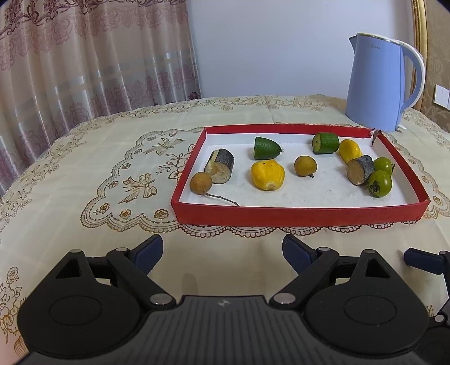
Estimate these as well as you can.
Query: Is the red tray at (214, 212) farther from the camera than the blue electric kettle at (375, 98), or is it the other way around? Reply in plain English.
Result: The blue electric kettle lies farther out.
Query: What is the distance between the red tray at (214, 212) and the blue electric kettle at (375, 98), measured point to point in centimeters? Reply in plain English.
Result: 44.7 cm
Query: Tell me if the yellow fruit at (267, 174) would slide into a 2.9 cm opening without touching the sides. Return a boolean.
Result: False
